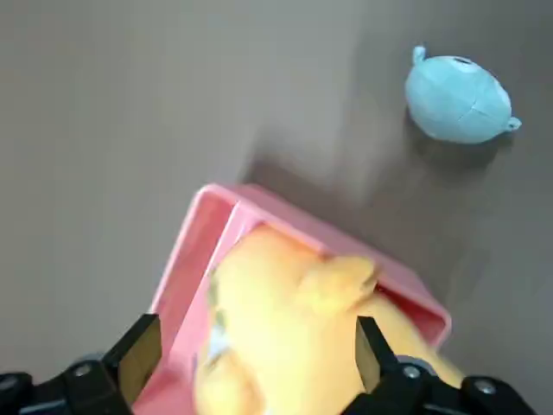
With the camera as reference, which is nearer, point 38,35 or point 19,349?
point 38,35

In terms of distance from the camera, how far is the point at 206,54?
35.0 cm

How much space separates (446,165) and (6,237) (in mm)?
564

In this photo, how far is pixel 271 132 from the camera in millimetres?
351

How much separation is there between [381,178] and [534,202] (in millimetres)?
139

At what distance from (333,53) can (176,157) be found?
0.658 ft

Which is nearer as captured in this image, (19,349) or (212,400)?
(212,400)

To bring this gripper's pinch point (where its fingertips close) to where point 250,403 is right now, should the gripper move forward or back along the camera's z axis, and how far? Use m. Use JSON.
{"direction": "forward", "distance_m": 0.060}

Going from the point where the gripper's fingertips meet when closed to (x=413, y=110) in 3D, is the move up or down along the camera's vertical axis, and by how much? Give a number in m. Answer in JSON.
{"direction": "up", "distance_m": 0.136}

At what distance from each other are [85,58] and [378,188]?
359 mm

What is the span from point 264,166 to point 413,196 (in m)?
0.155

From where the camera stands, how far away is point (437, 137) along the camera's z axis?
0.929 ft

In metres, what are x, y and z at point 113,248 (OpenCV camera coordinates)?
(-0.210, 0.046, 0.426)

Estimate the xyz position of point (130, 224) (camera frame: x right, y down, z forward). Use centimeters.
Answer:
(-18.3, 1.5, 41.3)

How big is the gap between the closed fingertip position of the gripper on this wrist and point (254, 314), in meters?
0.075

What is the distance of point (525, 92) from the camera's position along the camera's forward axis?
11.50 inches

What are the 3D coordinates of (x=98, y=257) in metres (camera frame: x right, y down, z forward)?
(-0.233, 0.058, 0.434)

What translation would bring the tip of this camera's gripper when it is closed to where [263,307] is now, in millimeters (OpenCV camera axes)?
(-2, 14, 72)

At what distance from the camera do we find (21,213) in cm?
44.9

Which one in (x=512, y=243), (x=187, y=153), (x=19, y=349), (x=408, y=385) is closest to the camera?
(x=408, y=385)

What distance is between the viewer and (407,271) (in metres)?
0.335

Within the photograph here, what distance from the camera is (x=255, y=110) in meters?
0.350

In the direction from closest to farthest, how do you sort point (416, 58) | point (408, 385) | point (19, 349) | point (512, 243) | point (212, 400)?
point (408, 385)
point (212, 400)
point (416, 58)
point (512, 243)
point (19, 349)

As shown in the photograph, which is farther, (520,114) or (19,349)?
(19,349)

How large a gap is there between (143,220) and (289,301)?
0.254 metres

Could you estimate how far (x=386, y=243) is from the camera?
34.5cm

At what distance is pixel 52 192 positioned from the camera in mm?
430
